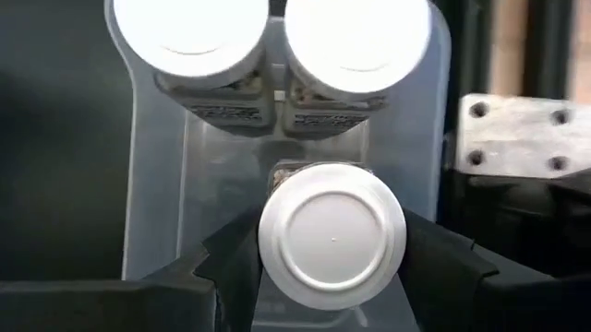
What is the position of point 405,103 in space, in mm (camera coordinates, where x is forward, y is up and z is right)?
(205, 44, 73)

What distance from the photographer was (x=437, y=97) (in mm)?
205

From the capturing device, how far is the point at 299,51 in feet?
0.297

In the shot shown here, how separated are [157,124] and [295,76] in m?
0.128

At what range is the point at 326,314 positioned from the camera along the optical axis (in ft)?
0.664

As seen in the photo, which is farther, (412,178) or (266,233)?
(412,178)

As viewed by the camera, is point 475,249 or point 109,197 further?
point 109,197

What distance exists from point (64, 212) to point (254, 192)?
0.408 ft

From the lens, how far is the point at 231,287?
2.76 inches

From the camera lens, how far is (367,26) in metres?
0.091

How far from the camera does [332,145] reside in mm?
202

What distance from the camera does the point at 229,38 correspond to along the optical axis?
89mm

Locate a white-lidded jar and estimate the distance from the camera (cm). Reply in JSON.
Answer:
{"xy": [332, 234], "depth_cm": 8.8}

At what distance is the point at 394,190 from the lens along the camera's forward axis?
205 millimetres

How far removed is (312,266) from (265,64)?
0.076 metres

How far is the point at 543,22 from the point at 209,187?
248 millimetres

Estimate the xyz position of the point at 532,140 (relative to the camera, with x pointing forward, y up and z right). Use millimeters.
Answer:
(190, 17, 149)
